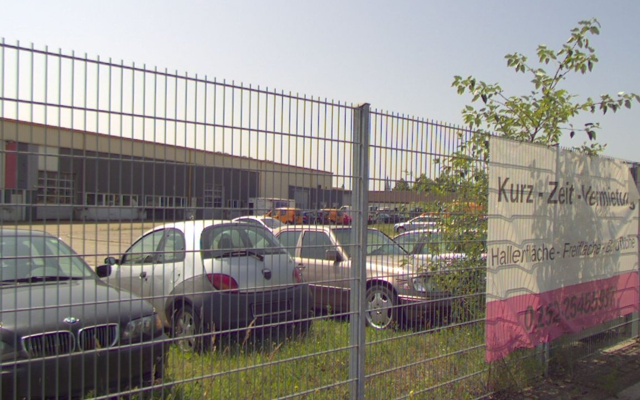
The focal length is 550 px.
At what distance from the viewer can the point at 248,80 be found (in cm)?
281

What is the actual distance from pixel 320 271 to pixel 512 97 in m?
3.52

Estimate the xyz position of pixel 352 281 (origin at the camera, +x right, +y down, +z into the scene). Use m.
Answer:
(0.43, 1.06, 7.41)

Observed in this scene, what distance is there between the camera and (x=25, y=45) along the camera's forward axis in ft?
7.05

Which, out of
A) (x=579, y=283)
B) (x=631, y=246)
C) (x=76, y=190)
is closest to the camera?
(x=579, y=283)

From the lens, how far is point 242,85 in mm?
2835

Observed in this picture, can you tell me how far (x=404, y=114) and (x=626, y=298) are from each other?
4414mm

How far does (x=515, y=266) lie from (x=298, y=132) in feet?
8.46

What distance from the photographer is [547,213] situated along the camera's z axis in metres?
4.97

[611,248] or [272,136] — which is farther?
[611,248]

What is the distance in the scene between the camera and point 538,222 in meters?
4.88

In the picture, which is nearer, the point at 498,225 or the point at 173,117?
the point at 173,117

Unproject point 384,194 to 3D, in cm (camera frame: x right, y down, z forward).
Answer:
(41, -3, 350)

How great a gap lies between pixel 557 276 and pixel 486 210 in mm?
1353

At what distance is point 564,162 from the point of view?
5166 mm

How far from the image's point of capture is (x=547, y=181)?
4.98m

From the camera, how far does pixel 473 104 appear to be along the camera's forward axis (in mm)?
5930

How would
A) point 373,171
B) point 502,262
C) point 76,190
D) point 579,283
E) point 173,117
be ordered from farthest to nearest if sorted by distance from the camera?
point 76,190 → point 579,283 → point 502,262 → point 373,171 → point 173,117

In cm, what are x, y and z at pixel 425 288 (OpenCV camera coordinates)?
(127, 103, 667)

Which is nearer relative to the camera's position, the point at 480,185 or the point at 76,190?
the point at 480,185

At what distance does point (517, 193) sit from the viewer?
4.62 metres

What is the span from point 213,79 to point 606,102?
4470 mm

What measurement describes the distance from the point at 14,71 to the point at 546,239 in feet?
14.4
